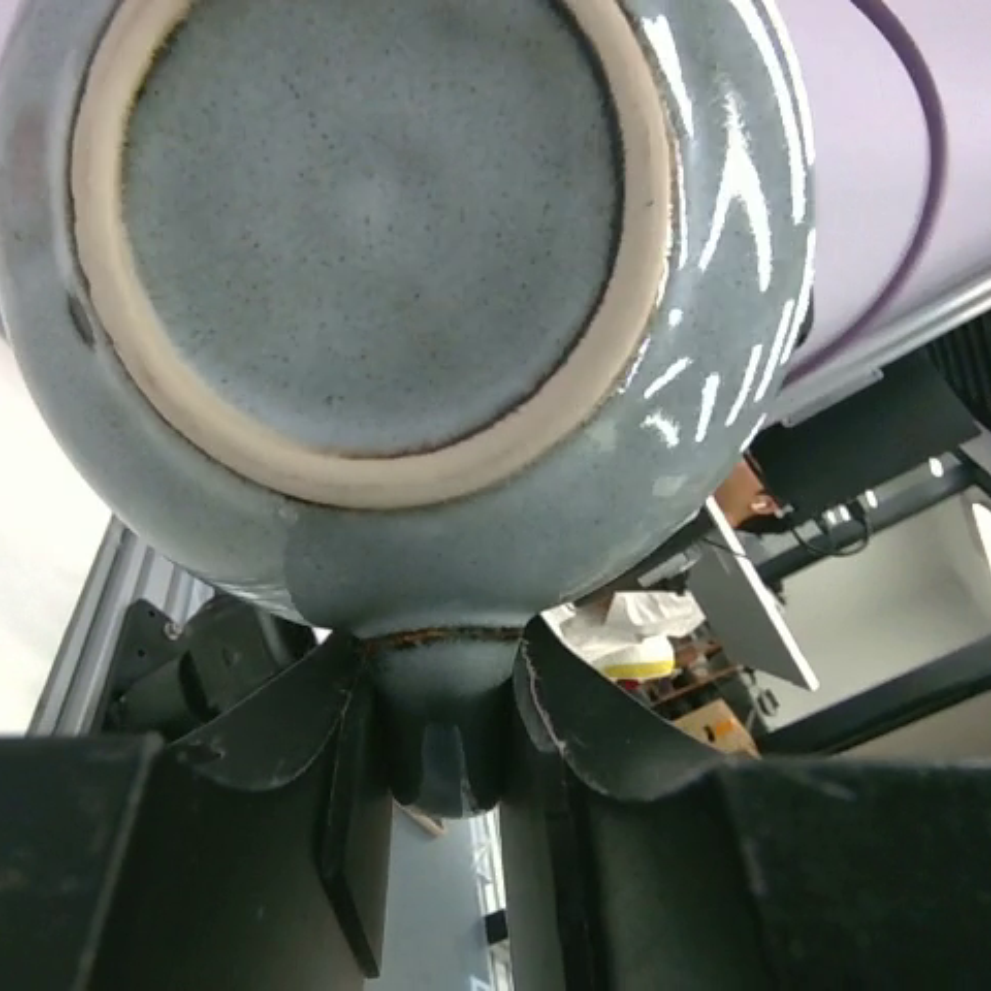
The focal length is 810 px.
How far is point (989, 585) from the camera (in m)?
4.001
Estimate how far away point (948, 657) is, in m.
3.739
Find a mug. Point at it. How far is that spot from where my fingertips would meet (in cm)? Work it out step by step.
Where the fingertips would meet: at (443, 600), depth ≈ 14.9 cm
Mug: at (407, 300), depth ≈ 8.1 cm
Forward = object depth − fingertip depth = 8.1 − 14.9 = -6.8 cm
Right of the fingertips ≈ -0.4 cm
Down from the fingertips ≈ -3.9 cm
Total distance = √(forward² + right² + down²) = √((-6.8)² + (-0.4)² + (-3.9)²) = 7.8 cm
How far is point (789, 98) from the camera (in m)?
0.082
